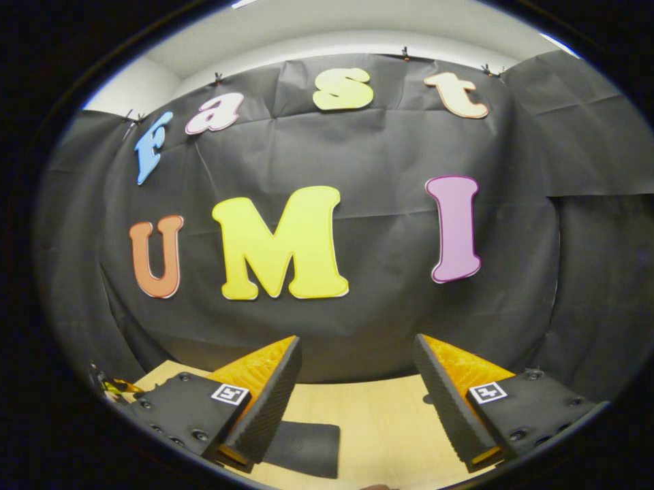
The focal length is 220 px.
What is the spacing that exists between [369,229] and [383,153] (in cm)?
27.0

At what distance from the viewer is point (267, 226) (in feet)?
2.076

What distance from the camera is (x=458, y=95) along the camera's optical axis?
528 millimetres

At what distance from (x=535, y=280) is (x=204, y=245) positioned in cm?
117.2

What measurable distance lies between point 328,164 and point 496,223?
56.5 cm

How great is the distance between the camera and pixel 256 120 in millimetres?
642

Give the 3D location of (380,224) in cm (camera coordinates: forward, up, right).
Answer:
(59.2, 6.6, 14.8)

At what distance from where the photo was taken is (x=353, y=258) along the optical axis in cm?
60.8

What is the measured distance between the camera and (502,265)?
0.534 m

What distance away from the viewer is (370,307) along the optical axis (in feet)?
1.942

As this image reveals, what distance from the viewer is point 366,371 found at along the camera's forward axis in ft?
2.043

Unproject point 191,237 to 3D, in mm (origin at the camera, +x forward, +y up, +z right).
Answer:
(683, 32, -496)

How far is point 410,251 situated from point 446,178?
10.73 inches

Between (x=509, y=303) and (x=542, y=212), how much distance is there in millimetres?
399

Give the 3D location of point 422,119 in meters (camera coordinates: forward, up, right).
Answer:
(0.569, 0.486, 0.301)

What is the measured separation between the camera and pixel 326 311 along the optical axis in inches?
24.55

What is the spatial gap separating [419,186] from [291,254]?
0.433 m

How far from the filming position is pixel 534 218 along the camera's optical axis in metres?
0.493
